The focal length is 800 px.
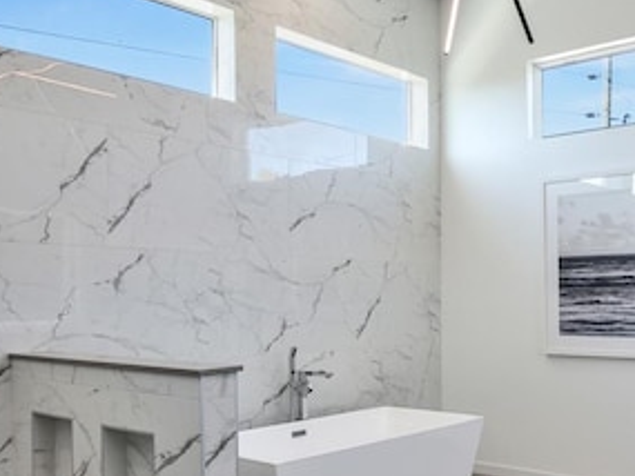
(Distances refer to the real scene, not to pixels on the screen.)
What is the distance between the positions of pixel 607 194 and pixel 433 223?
1424 millimetres

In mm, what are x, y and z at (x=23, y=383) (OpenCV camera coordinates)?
(-1313, 665, 3678)

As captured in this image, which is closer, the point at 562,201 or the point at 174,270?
the point at 174,270

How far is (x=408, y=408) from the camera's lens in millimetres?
5805

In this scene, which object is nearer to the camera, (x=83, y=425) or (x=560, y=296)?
(x=83, y=425)

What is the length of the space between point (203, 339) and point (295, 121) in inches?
61.3

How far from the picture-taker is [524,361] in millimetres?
5721

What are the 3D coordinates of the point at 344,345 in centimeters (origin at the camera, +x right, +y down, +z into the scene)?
(19, 75, 544)

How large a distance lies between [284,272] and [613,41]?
8.97 ft

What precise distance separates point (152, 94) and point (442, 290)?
2879 millimetres

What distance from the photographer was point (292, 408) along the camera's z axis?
16.6ft

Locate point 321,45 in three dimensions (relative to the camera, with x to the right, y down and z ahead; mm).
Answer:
(45, -1290, 5536)

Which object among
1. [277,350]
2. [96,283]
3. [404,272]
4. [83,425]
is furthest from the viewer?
[404,272]

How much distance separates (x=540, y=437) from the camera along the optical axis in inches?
220

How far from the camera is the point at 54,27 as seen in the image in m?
4.19

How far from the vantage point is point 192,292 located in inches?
179

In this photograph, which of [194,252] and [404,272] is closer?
[194,252]

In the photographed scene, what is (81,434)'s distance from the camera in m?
3.29

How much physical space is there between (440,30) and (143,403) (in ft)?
14.7

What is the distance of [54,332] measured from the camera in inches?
155

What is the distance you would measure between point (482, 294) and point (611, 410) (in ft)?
4.36

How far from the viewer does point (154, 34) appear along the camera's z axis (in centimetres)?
462

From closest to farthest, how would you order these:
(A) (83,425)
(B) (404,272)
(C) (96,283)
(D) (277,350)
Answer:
(A) (83,425) < (C) (96,283) < (D) (277,350) < (B) (404,272)
